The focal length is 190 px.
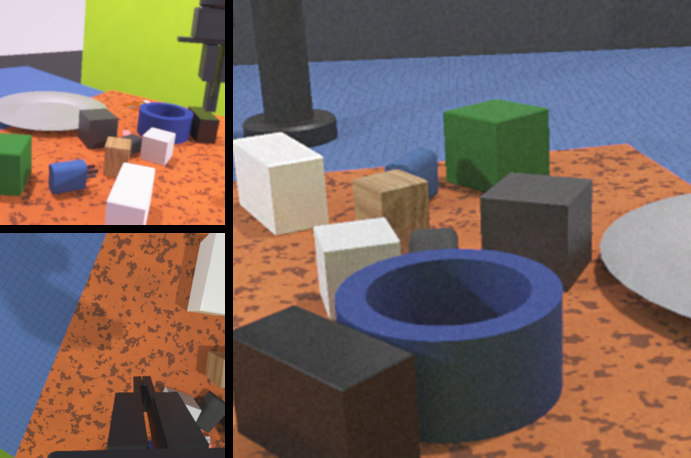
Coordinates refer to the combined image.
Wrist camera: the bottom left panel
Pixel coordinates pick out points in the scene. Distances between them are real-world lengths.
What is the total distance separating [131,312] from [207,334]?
107mm

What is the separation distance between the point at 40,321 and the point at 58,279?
0.061 metres

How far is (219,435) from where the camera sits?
0.873ft

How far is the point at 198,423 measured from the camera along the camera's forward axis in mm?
239

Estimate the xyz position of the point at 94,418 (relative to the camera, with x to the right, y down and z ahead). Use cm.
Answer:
(-2.6, 10.9, 28.2)

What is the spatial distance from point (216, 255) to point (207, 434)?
0.806ft

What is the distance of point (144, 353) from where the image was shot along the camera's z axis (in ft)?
0.844

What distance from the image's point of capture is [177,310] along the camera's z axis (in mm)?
242

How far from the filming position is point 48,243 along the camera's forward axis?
248 mm

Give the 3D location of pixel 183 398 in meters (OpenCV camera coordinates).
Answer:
(0.094, 0.070, 0.238)

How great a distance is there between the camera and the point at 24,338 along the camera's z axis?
0.273 m

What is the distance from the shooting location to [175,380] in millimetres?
259

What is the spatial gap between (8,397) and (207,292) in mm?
301

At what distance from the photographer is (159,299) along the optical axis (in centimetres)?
24.3
